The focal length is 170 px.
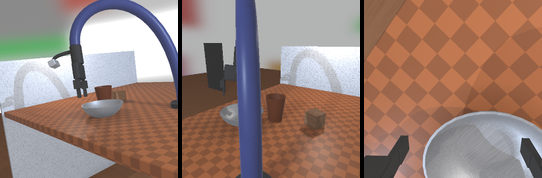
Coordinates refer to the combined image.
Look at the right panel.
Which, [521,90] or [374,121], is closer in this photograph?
[521,90]

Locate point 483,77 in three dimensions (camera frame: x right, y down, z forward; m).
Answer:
(0.037, -0.015, 0.211)

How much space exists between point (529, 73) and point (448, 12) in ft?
0.383

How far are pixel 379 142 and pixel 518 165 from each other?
0.695ft

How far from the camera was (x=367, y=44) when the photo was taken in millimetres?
905

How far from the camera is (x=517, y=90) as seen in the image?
0.682 feet

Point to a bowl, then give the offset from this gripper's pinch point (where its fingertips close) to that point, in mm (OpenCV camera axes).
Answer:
[484, 147], offset (34, 34, 90)

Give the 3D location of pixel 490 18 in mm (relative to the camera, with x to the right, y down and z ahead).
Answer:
(41, -78, 187)

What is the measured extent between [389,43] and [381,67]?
34mm

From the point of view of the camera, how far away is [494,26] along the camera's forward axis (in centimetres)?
18.9

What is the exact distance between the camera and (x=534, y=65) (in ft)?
0.637

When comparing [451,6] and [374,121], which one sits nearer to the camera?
[451,6]

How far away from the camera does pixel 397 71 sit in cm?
23.1

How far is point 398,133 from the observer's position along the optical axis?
266 mm

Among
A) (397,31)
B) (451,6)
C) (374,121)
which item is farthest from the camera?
(374,121)

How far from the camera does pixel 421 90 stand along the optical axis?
0.766 feet

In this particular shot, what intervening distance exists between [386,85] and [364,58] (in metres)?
0.806

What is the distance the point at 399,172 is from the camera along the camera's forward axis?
0.293 metres
